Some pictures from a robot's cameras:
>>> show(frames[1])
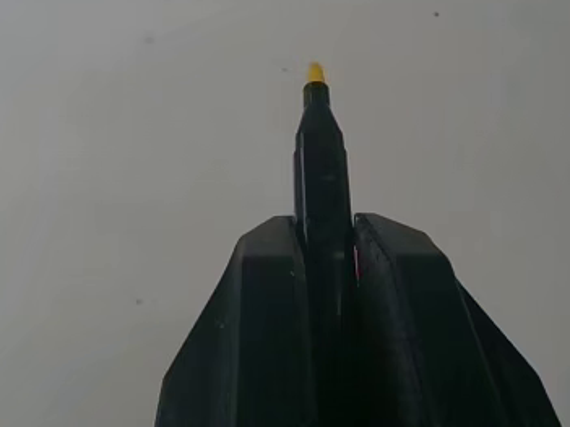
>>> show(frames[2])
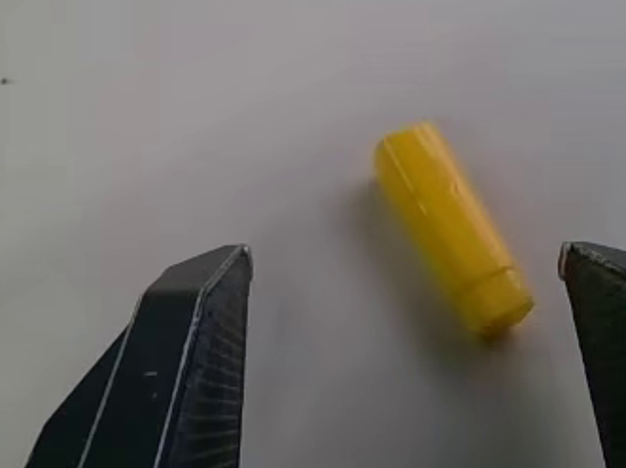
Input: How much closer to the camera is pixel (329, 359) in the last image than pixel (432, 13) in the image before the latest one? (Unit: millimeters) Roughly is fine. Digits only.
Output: 164
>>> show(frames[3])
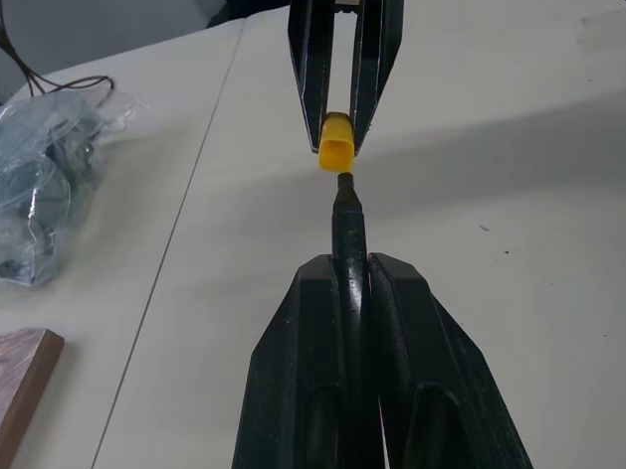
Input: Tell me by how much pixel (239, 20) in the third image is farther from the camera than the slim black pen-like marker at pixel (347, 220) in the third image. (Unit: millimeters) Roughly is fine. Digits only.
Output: 454
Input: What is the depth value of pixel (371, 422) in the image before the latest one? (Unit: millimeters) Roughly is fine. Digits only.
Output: 104
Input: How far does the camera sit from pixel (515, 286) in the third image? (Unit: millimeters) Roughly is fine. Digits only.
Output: 200
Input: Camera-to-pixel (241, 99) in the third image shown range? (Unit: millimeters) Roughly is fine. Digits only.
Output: 407
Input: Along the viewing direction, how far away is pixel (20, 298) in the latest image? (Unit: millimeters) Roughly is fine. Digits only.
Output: 294
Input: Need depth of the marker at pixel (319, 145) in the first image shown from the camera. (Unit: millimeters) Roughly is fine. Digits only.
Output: 105
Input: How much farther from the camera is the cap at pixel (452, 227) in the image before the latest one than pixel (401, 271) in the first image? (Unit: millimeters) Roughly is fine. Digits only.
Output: 39
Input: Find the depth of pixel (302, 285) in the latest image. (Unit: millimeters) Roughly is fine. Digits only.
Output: 78
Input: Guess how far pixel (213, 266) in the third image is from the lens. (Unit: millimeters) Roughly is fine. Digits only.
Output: 266
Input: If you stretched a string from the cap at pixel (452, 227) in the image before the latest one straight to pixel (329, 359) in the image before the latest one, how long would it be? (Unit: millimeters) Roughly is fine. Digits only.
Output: 27
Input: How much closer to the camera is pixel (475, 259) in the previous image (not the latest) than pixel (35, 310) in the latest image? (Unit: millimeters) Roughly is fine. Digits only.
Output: 172
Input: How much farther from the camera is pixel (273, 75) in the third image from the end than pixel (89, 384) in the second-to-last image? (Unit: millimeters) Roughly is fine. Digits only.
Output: 189
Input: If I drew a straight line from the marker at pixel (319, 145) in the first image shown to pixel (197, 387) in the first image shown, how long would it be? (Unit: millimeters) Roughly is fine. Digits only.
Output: 50
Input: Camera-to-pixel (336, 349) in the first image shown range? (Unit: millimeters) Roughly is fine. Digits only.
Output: 79
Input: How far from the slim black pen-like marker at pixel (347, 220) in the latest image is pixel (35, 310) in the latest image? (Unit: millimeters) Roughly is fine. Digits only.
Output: 282
